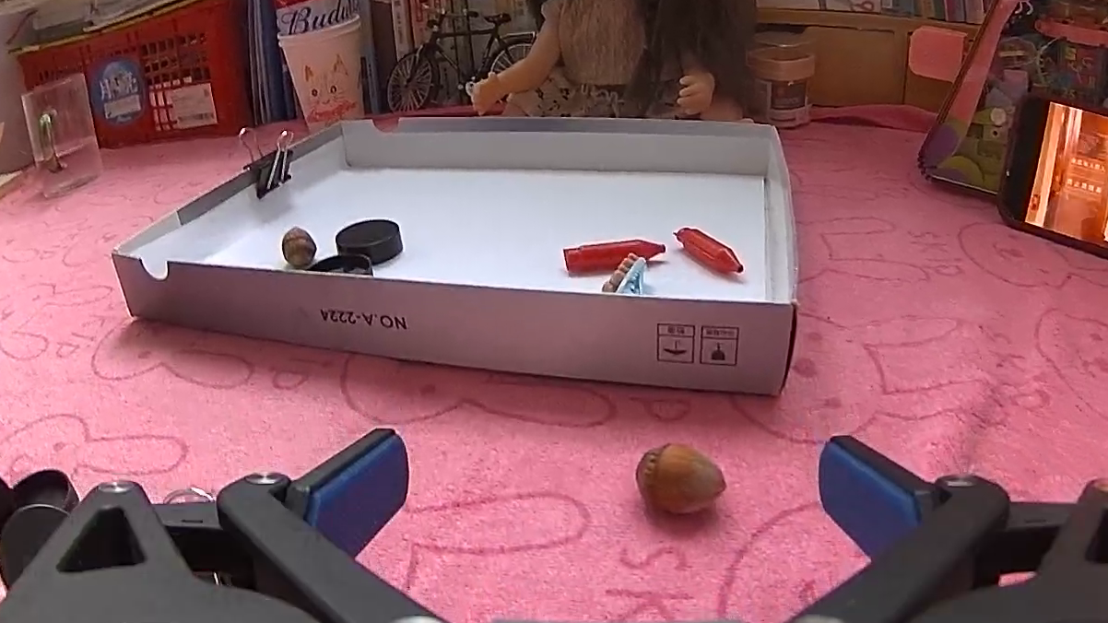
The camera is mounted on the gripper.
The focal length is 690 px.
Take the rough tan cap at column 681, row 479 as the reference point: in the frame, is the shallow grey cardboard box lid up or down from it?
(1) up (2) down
(1) up
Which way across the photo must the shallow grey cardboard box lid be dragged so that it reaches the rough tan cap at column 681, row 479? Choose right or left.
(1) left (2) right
(2) right
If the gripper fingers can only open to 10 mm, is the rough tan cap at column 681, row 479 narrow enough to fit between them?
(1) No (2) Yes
(1) No
